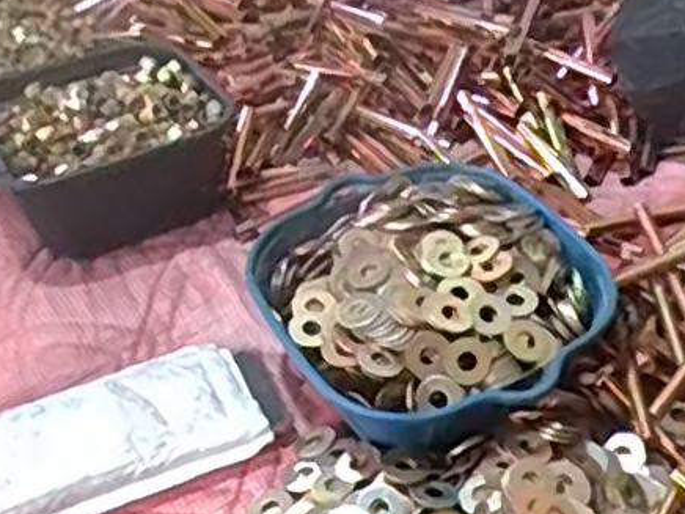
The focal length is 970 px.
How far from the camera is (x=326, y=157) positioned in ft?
2.467

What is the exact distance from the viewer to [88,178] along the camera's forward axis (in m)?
0.657

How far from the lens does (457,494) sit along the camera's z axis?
0.486 metres

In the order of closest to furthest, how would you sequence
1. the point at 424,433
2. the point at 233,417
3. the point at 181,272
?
the point at 424,433, the point at 233,417, the point at 181,272

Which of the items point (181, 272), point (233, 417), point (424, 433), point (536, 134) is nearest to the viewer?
point (424, 433)

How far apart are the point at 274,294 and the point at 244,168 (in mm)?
168

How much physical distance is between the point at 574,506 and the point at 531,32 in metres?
0.421

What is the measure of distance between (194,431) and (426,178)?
22.0 cm

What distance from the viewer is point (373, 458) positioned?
1.678 feet

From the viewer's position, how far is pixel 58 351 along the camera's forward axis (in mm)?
604

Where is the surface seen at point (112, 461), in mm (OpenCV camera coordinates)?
(-123, 109, 522)

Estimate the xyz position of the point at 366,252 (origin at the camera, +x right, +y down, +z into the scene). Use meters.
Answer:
(0.014, -0.003, 0.558)

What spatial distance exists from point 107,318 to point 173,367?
6.9cm

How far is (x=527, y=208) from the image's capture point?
602 mm

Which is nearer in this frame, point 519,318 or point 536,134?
point 519,318

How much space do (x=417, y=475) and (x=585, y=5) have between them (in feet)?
1.653

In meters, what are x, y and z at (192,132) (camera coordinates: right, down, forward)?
(-0.104, -0.086, 0.677)

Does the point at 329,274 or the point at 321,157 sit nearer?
the point at 329,274

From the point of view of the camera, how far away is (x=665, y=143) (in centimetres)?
72.6

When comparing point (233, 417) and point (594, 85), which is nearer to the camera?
point (233, 417)

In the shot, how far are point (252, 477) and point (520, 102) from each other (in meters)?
0.377

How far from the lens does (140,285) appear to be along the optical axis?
648 millimetres

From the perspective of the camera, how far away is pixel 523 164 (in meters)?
0.741
